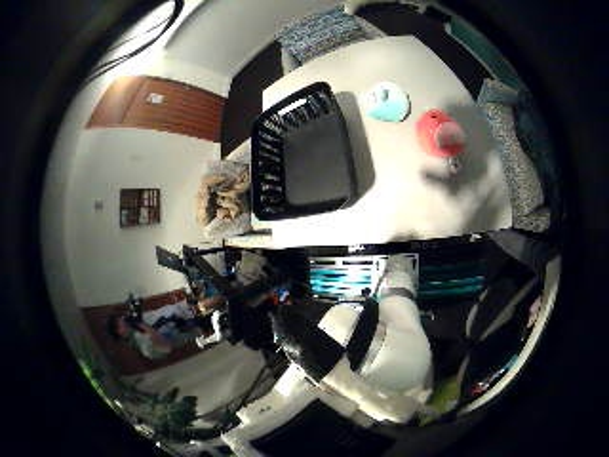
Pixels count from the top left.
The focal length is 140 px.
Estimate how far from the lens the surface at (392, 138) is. The surface at (392, 138) sits about 12.3 inches away.
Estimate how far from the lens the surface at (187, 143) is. The surface at (187, 143) sits about 73.5 inches away.
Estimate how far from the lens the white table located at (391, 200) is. The white table located at (391, 200) sits about 13.2 inches away.
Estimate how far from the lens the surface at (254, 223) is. The surface at (254, 223) sits about 46.1 inches away.
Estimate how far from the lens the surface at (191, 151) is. The surface at (191, 151) sits about 76.5 inches away.
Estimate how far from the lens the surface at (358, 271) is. The surface at (358, 271) sits about 17.1 inches away.
